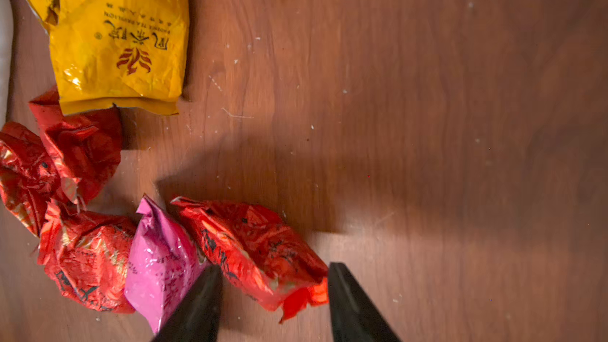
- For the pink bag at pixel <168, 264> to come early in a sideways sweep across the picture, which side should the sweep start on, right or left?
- Left
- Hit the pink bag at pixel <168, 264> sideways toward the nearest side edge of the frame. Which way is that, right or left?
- Left
